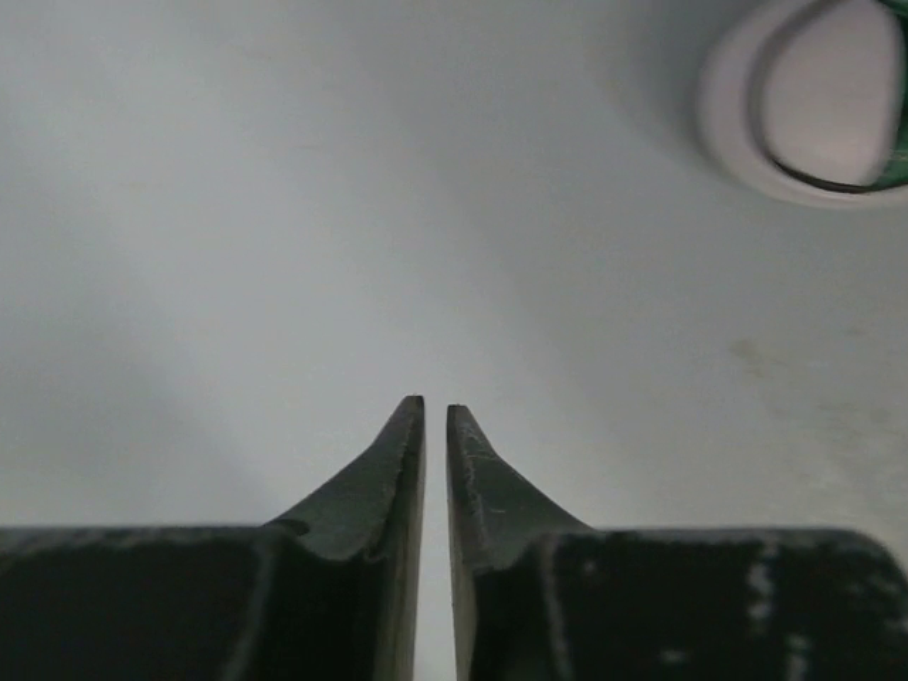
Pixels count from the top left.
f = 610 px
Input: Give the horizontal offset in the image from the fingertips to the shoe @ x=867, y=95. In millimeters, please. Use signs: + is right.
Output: 170
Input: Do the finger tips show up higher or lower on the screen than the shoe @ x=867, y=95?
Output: Lower
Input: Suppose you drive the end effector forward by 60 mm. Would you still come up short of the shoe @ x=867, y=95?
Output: Yep
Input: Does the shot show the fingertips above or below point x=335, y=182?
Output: Below
